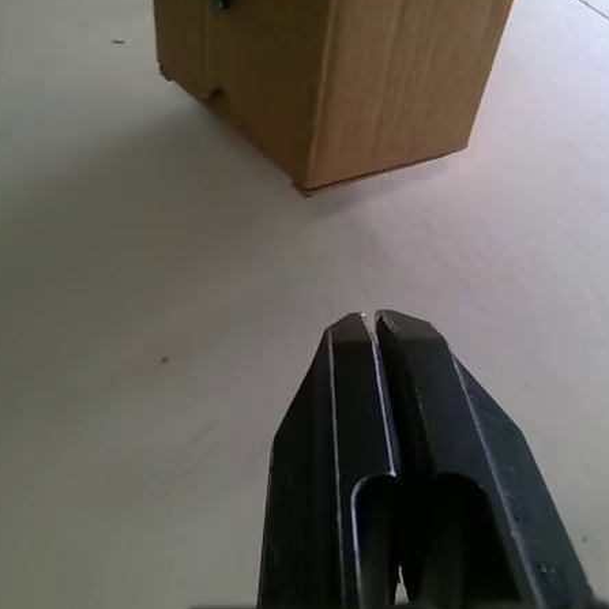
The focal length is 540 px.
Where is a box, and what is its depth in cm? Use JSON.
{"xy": [344, 67], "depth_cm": 14.7}
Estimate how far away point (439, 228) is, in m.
0.18
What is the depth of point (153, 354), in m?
0.14
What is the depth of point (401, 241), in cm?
17.5
